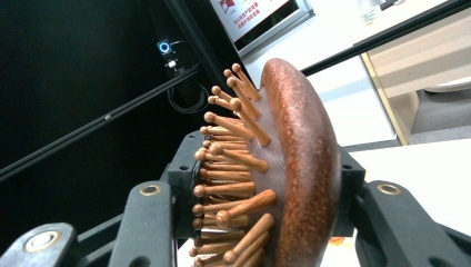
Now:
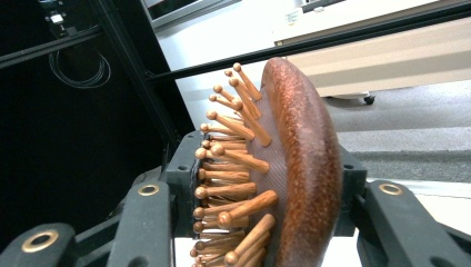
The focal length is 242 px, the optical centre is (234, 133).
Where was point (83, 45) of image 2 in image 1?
[189, 80]
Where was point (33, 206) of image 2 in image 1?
hidden
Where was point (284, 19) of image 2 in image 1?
[361, 20]
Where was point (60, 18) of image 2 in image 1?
[174, 63]
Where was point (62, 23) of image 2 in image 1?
[175, 66]
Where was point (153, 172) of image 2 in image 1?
hidden
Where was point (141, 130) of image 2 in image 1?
hidden
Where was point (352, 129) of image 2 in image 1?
[469, 123]
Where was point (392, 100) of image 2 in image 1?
out of view
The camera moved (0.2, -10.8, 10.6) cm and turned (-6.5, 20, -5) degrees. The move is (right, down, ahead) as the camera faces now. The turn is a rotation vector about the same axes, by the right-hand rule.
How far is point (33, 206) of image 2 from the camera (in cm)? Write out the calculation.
Match in image 1: hidden, so can't triangulate
Estimated depth ~ 108.9 cm
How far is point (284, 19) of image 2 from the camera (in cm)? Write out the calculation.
Match in image 1: (361, 20)
Lens distortion: small
With the camera's turn undone = (361, 20) rotated by (6.5, -20, 5) degrees = (280, 8)
Parallax in y = 8 - 19 = -11 px
Pixels from centre = 8 - 133 = -125 px
Depth = (focal length * move down - pixels from centre * move ahead) / parallax = (242 * (-10.8) - (-125) * 10.6) / (-11) = (-2613.6 - (-1325)) / (-11) = -1288.6 / (-11) = 117.1 cm
